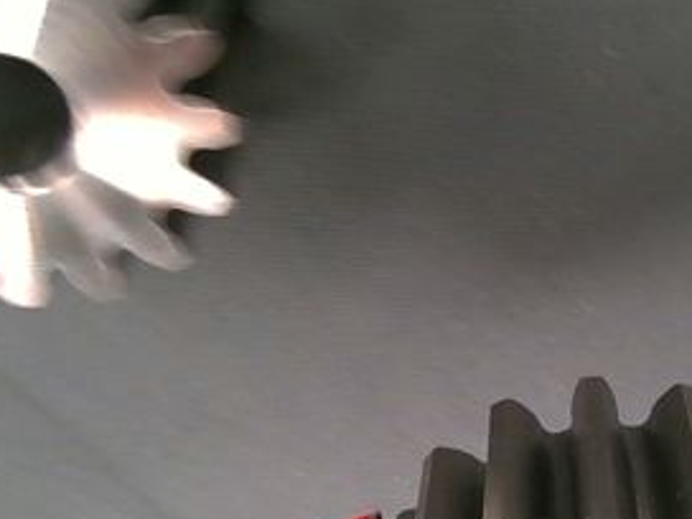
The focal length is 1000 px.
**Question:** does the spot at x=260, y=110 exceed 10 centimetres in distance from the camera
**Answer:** Yes.

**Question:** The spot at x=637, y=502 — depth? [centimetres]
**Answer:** 7.8 centimetres.

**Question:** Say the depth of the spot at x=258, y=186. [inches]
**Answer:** 6.0 inches.

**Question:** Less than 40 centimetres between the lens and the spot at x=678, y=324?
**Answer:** Yes.

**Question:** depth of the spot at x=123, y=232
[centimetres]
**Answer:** 13.2 centimetres.

